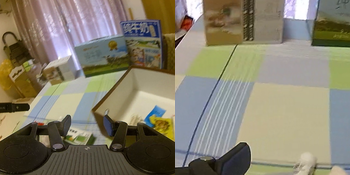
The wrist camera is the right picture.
Quick one: how much further out is pixel [230, 147] than the small white tube at [305, 167]? Use cm.
roughly 5 cm
What's the depth of pixel [205, 43] in this frame? Use cm.
roughly 57 cm
Can you tell how far pixel [197, 140] is from the camera? Use cm.
roughly 37 cm
